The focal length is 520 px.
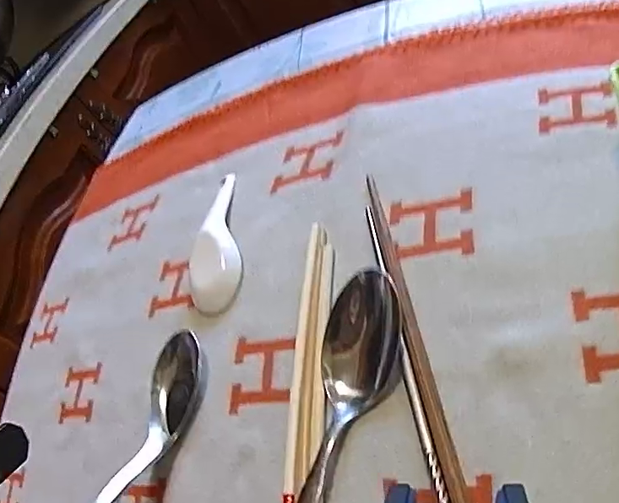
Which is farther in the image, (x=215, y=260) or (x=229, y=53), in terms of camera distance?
(x=229, y=53)

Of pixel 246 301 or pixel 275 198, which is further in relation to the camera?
pixel 275 198

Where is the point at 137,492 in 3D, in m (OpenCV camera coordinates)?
(-0.105, 0.127, 0.261)

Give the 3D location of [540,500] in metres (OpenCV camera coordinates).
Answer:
(0.081, 0.090, 0.157)

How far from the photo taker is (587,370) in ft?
0.580

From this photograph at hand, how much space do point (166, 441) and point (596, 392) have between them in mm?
217

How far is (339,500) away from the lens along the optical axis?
0.198 meters

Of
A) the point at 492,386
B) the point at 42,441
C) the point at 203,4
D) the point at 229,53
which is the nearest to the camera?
the point at 492,386

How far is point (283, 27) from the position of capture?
101.0cm

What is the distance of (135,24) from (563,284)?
864mm

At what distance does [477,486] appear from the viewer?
0.173 metres

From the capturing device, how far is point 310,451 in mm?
215

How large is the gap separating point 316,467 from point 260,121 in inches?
11.52

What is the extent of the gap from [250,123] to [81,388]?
24.2cm

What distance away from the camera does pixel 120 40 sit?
78.8 centimetres

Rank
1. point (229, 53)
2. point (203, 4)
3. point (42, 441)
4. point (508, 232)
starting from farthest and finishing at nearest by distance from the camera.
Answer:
point (229, 53) → point (203, 4) → point (42, 441) → point (508, 232)

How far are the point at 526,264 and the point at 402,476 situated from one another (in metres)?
0.110

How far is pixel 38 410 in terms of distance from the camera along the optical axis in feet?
1.196

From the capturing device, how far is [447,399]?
200 millimetres

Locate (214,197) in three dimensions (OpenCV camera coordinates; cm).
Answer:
(-7.2, -4.2, 38.3)

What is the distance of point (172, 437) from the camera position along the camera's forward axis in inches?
10.32

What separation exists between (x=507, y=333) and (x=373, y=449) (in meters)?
0.076

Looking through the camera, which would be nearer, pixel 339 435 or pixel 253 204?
pixel 339 435
